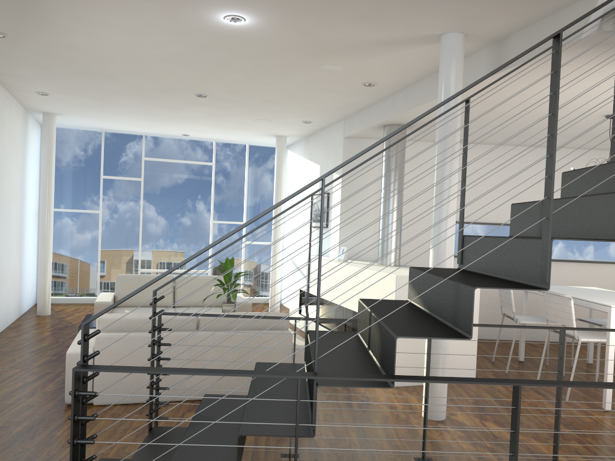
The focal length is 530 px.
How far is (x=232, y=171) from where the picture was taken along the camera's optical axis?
804 centimetres

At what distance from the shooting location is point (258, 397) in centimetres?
206

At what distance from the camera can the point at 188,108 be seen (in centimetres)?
574

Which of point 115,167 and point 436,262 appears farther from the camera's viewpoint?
point 115,167

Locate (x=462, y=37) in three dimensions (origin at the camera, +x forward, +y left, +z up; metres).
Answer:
(3.28, -0.96, 1.27)

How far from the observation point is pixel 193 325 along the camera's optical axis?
11.7 feet

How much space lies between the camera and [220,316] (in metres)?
2.66

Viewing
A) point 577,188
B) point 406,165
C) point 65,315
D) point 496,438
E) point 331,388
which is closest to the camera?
point 577,188

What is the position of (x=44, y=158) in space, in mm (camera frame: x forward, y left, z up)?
(6282, 3100, 1011)

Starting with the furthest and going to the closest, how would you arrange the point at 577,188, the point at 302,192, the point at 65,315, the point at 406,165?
the point at 302,192, the point at 65,315, the point at 406,165, the point at 577,188

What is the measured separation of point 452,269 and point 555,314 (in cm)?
202

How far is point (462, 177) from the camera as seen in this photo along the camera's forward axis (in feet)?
8.54

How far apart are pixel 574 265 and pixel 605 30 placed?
400 centimetres

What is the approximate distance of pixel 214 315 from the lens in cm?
267

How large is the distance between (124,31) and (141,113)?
2708 millimetres

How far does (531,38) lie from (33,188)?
19.9 ft

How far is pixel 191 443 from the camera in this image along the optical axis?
6.60ft

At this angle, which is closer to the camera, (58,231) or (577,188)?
(577,188)

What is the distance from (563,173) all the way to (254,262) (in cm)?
599

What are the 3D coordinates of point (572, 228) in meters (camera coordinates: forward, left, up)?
(2.05, -1.02, 0.06)

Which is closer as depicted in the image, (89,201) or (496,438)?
(496,438)

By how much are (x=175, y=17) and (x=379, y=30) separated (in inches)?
48.8

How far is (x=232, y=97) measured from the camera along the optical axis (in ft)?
16.9
